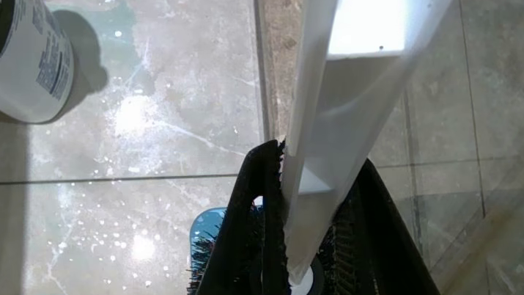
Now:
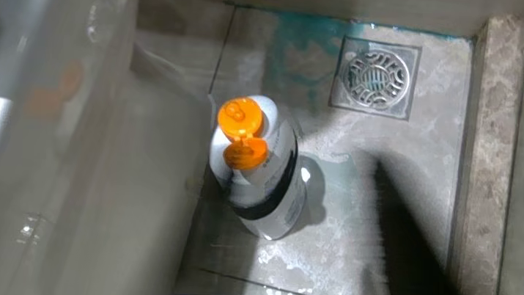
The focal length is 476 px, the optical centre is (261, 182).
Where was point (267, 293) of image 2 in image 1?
[59, 190]
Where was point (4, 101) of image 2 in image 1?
out of view
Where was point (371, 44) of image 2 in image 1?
out of view
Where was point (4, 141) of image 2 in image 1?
out of view
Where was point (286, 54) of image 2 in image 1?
out of view
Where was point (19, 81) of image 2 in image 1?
out of view
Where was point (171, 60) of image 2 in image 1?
out of view
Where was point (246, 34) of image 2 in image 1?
out of view
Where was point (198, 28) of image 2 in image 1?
out of view
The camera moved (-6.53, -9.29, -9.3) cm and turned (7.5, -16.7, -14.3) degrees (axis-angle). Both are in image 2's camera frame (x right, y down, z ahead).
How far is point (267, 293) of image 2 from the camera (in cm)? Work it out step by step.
Match in image 1: (59, 190)
Lens distortion: small
Corrected for the turn = (59, 190) rotated by (-7.5, 16.7, 14.3) degrees = (203, 219)
Parallax in y = 219 − 293 = -74 px
Pixels from centre = 219 − 182 = 37 px
Depth = (focal length × move down − pixels from centre × move ahead) ÷ parallax = (476 × (-9.29) − 37 × (-9.3)) ÷ (-74) = (-4422.04 − (-344.1)) ÷ (-74) = -4077.94 ÷ (-74) = 55.1 cm
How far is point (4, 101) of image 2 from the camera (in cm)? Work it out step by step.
Match in image 1: out of view, so can't triangulate
Depth ≈ 18.3 cm
